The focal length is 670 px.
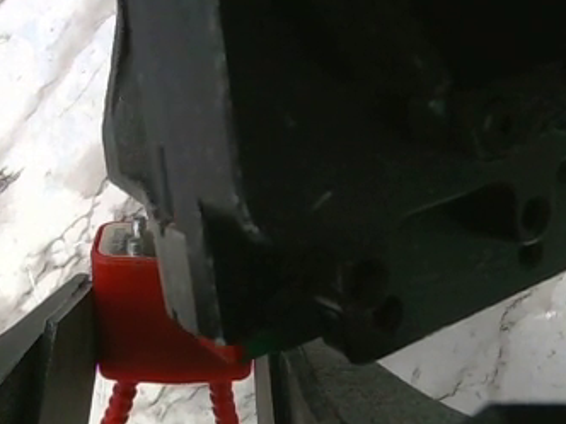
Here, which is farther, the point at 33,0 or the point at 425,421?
the point at 33,0

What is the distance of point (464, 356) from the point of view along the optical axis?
231mm

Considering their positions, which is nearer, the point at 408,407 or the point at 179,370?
the point at 408,407

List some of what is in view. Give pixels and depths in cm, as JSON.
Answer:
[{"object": "red padlock", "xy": [150, 317], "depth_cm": 13.2}]

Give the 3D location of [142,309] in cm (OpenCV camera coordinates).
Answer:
(-2.8, 1.9, 13.1)

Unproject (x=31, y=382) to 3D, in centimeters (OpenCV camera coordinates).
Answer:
(-3.3, 2.2, 8.4)

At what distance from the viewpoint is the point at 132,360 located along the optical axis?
0.135 meters

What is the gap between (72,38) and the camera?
1.055 feet

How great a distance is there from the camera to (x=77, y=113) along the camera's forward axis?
30.6cm

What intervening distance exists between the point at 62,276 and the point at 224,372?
16.4cm

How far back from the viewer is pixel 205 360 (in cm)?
13.7

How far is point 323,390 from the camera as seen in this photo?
83 millimetres

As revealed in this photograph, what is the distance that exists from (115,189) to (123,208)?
0.035 feet

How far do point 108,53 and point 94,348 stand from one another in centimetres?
21.6

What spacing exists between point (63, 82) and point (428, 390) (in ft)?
0.704

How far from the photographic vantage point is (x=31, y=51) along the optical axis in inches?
12.85

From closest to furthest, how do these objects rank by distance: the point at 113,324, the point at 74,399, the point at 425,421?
the point at 425,421
the point at 74,399
the point at 113,324

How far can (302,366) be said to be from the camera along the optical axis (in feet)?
0.302
